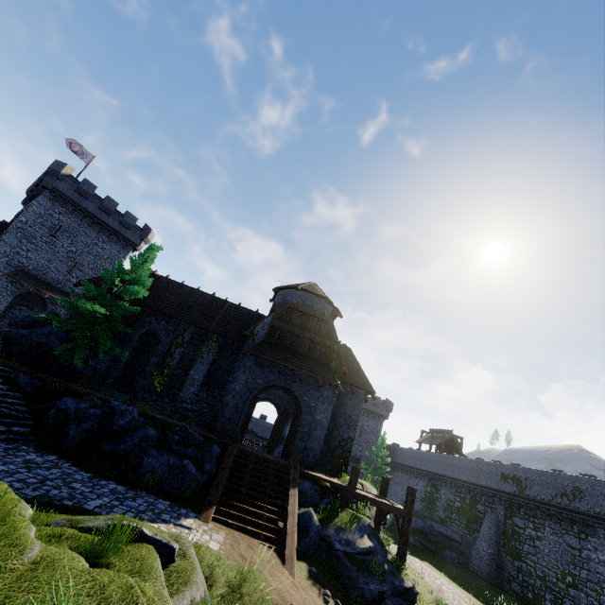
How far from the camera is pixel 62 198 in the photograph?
3192cm

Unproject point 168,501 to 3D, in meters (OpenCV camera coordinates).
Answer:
(-4.60, 6.84, 10.40)

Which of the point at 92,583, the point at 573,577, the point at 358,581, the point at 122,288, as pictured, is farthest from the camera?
the point at 573,577

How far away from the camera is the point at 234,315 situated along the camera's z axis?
2319 cm

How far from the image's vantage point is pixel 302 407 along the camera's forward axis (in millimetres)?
17703

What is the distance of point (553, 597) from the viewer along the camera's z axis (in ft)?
76.8

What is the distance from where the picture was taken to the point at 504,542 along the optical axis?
94.5 feet

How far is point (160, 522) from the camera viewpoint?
28.0 ft

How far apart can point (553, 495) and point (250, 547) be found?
96.4ft

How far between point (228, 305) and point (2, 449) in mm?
15368

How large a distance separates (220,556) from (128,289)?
49.7 ft

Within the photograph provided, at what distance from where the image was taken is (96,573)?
4098 mm

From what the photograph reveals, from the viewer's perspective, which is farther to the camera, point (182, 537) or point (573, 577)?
point (573, 577)

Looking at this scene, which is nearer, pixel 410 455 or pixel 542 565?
pixel 542 565

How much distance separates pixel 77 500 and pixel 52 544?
3356 mm

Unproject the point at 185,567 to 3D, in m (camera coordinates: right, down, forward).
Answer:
(-2.44, 5.54, 6.32)

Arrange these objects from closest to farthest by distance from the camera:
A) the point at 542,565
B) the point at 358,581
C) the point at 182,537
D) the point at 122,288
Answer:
the point at 182,537
the point at 358,581
the point at 122,288
the point at 542,565

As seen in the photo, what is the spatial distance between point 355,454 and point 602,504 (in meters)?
33.1

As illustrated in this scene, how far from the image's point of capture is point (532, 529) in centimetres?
2675

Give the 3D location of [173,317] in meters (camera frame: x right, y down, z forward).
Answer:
(-8.94, 1.01, 20.95)

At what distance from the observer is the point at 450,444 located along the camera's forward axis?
1788 inches

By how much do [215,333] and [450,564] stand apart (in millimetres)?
30106

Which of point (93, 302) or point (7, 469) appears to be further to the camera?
point (93, 302)
